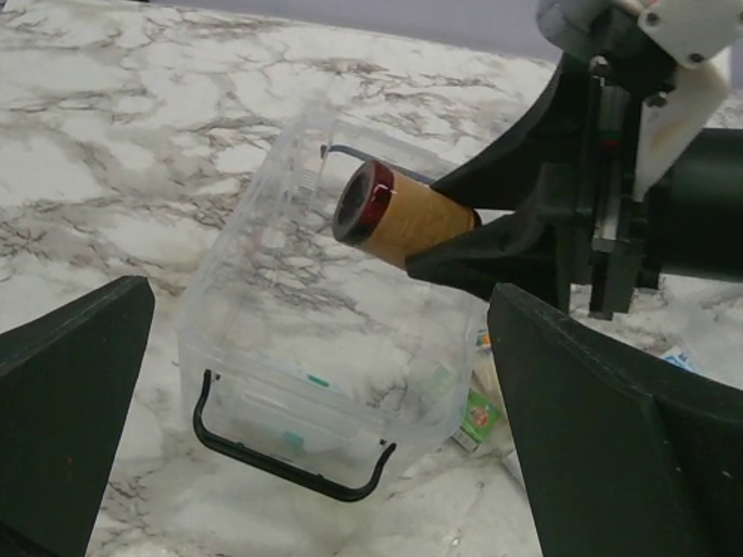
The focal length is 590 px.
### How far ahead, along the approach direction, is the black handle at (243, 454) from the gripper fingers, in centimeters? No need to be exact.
Approximately 5 cm.

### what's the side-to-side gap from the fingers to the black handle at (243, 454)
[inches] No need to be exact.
2 in left.

